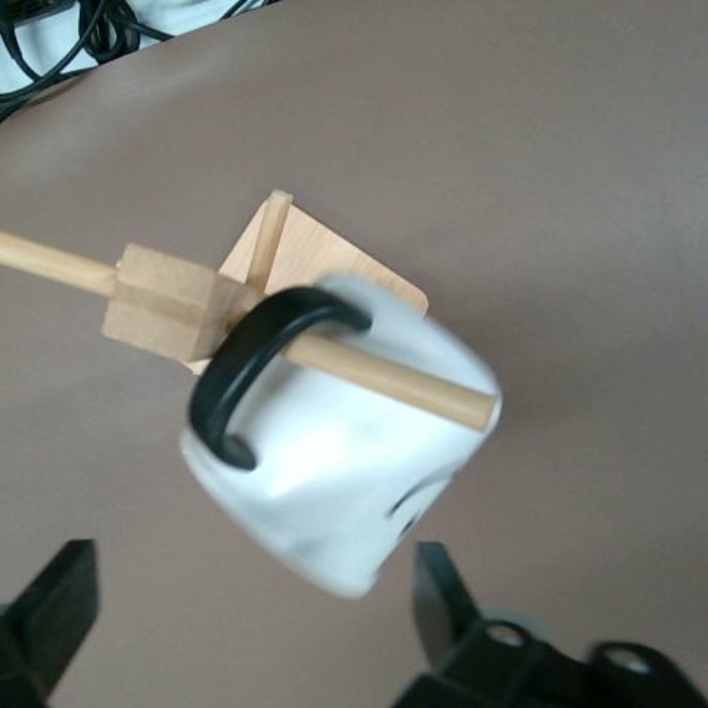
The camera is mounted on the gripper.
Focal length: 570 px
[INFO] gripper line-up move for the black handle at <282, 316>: 1 cm right; 7 cm up
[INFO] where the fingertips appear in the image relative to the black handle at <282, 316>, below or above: below
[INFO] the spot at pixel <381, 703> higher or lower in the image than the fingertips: lower
